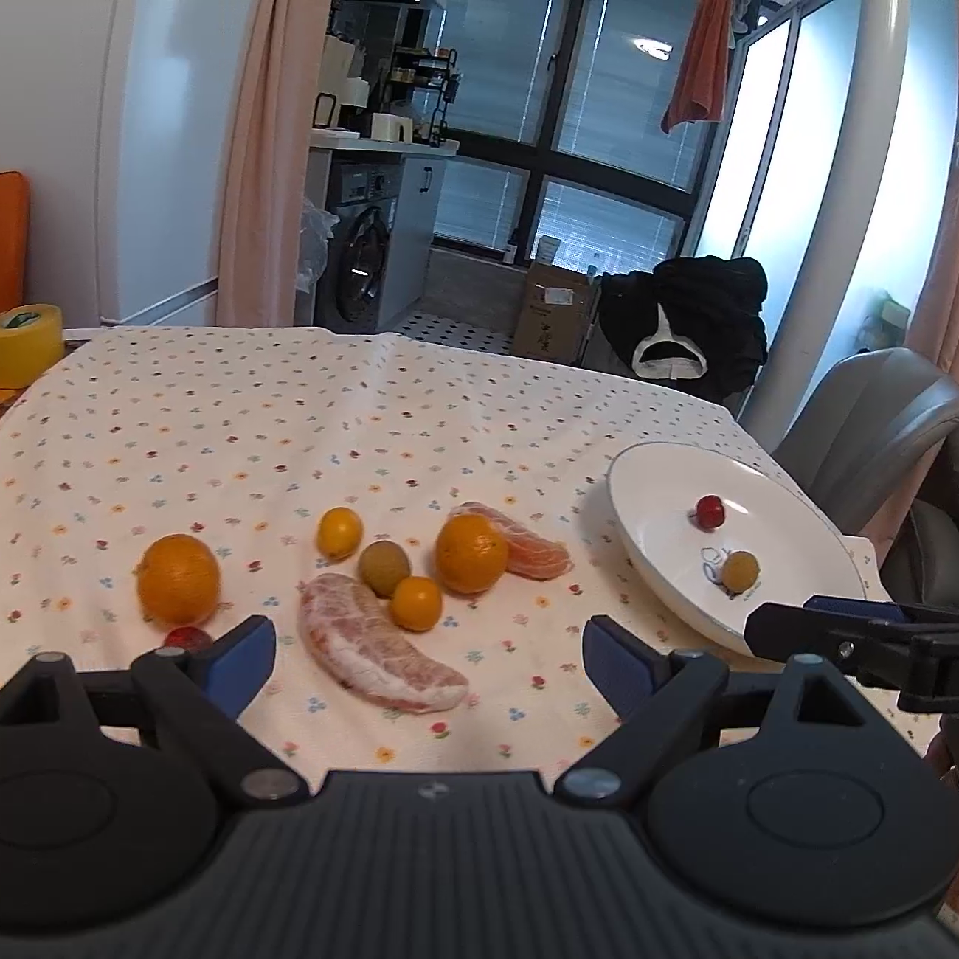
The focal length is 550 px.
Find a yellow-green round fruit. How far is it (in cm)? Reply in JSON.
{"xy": [382, 564], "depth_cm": 26.4}
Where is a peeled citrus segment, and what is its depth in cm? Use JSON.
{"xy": [533, 558], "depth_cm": 29.2}
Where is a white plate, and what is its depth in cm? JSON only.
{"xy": [656, 481], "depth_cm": 37.1}
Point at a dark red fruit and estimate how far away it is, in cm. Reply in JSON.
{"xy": [710, 510], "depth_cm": 35.8}
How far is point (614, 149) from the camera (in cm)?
222.2
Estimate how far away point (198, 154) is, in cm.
84.7
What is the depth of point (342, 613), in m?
0.23
